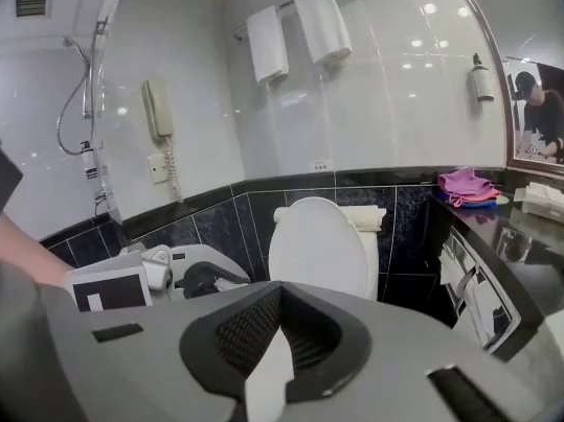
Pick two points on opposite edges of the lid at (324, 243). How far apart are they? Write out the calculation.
Real size ≈ 29.4 cm
Edges: (273, 234), (364, 251)
Size in the image = √((364 - 273)² + (251 - 234)²) = 93 px
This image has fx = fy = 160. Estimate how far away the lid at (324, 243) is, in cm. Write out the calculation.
Depth = focal length · real size / size in the image = 160 · 29.4 / 93 = 50.6 cm
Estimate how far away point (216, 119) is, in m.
0.634
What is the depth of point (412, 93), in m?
0.373
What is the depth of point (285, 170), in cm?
68.7
